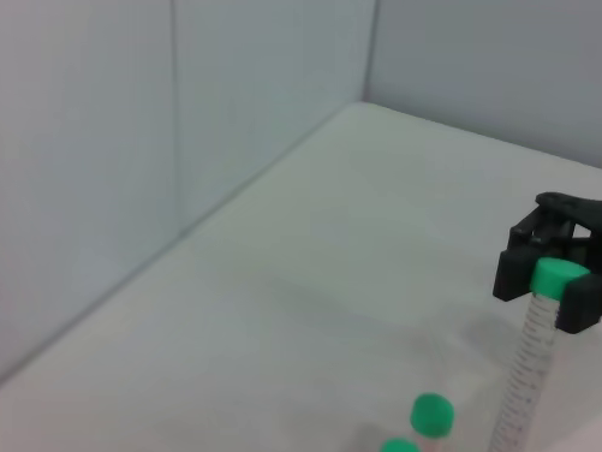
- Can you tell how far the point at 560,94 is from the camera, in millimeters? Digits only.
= 820
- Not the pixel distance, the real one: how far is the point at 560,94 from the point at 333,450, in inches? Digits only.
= 20.1
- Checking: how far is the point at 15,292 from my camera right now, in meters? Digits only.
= 0.490
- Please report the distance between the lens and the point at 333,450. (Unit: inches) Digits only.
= 19.5
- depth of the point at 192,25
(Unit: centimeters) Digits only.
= 55.4
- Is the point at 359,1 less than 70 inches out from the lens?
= yes
